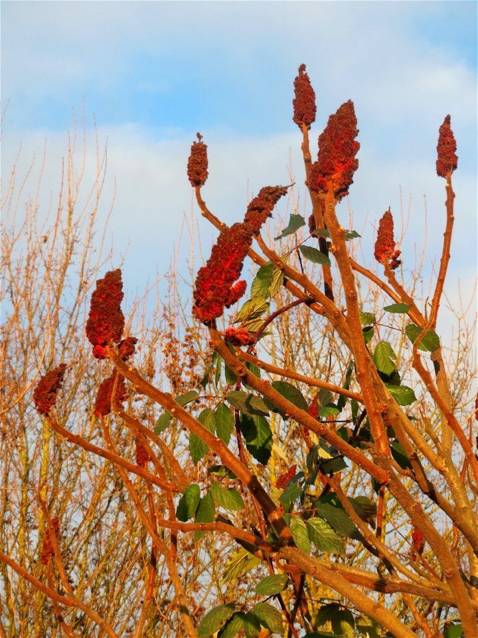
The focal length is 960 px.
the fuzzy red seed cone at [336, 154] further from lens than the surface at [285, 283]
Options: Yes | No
No
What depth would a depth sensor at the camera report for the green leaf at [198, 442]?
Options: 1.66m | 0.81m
1.66m
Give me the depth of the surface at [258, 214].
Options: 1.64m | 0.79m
1.64m
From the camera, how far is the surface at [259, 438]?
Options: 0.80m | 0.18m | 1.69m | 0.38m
1.69m
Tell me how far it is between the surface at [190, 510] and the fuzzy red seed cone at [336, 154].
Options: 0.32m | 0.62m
0.62m
